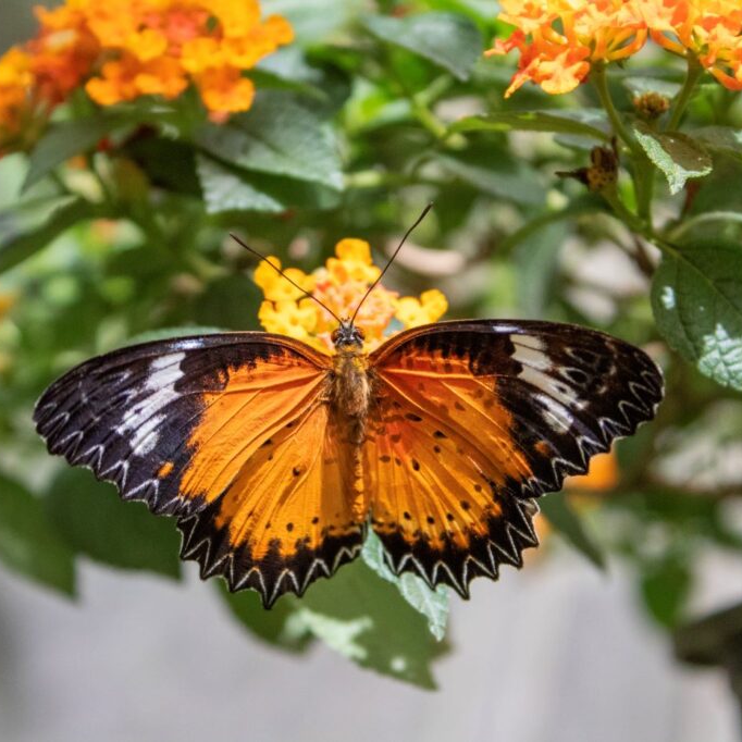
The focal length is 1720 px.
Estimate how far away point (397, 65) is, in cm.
27.9
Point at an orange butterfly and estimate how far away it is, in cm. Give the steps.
Position in the image: (350, 442)
Edges: (52, 450), (654, 410)
Size in the image = √((654 − 52)² + (450 − 410)²) = 603 px
Physical size ≈ 7.8 cm
Depth = focal length × physical size / size in the image = 1720 × 7.8 / 603 = 22.2 cm
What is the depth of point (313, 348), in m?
0.231
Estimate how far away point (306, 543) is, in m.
0.219
